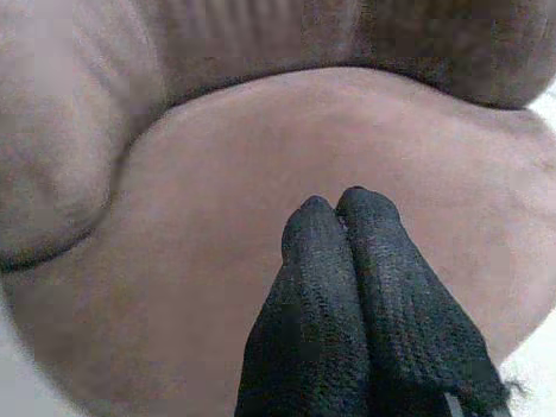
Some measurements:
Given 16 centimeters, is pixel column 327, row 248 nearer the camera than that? Yes
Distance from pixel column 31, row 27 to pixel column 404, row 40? Around 53.5 centimeters
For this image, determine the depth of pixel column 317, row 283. Around 6.7 centimeters
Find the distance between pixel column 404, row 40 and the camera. Around 75.4 centimeters
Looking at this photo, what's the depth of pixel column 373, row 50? Around 78.6 centimeters
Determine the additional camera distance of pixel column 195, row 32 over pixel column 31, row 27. Around 19.4 centimeters
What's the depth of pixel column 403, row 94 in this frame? Around 74.5 centimeters
